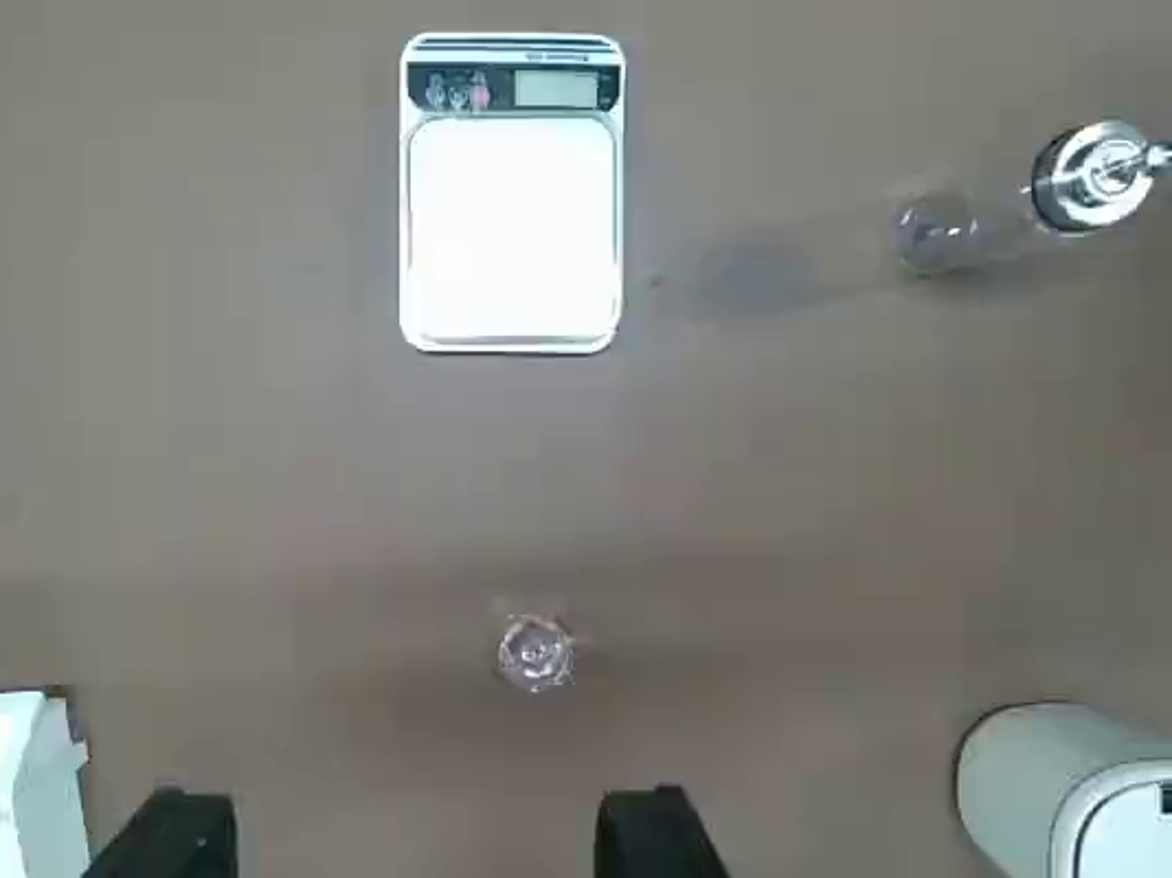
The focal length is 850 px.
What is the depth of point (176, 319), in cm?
59.6
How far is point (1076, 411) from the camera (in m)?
0.613
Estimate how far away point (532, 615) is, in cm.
63.5
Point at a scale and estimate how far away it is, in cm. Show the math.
Pixel: (510, 115)
Endpoints: (399, 192), (621, 194)
Size in pixels = sqrt((621 - 399)^2 + (194 - 192)^2) = 222 px
Real size: about 14.6 cm
Distance = focal length * real size / size in pixels = 850 * 14.6 / 222 = 55.9 cm
